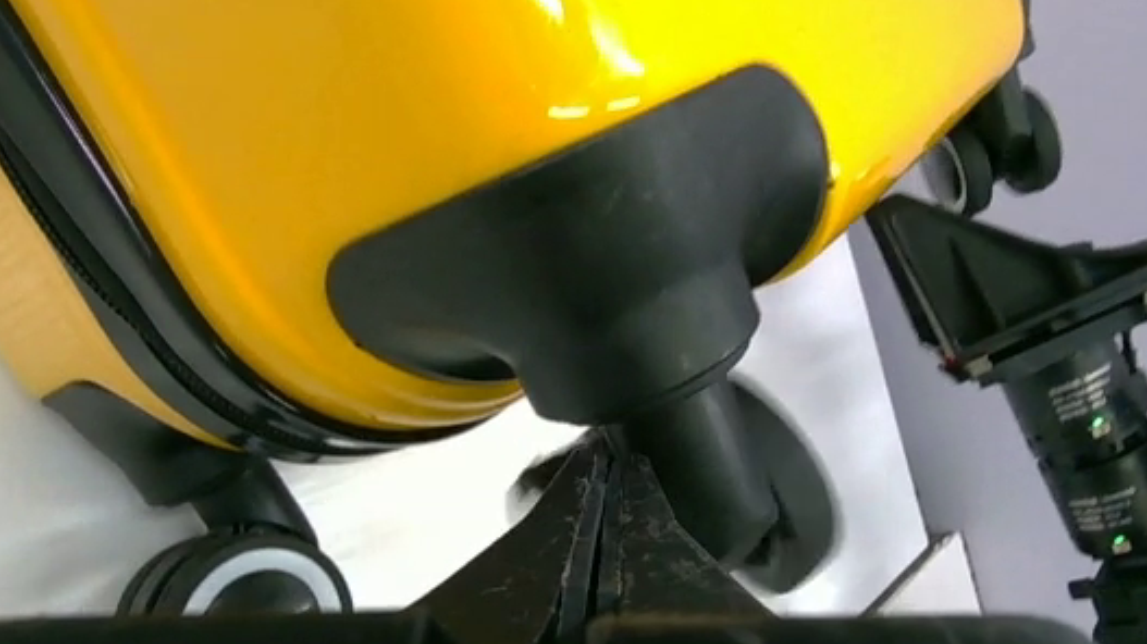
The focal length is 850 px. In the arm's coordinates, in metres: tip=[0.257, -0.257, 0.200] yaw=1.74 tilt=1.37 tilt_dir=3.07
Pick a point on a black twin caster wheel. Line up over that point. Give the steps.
Black twin caster wheel: at (1004, 144)
Going straight down, the gripper lands at: (612, 468)
Gap right in the picture ≈ 0.227 m
Gap up in the picture ≈ 0.187 m
Picture right, in the arm's axes = (cos(yaw), sin(yaw)) = (cos(1.74), sin(1.74)) = (-0.168, 0.986)
Picture up, in the arm's axes = (-sin(yaw), cos(yaw)) = (-0.986, -0.168)
Move = gap right · picture right + gap up · picture up = 0.227 · (-0.168, 0.986) + 0.187 · (-0.986, -0.168) = (-0.223, 0.192) m
Target = tip + move = (0.257, -0.257) + (-0.223, 0.192) = (0.034, -0.065) m
Length of the move = √((-0.223)² + 0.192²) = 0.294 m
Lined up before the move (within 0.02 m)? 0.294 ≥ 0.02, so no
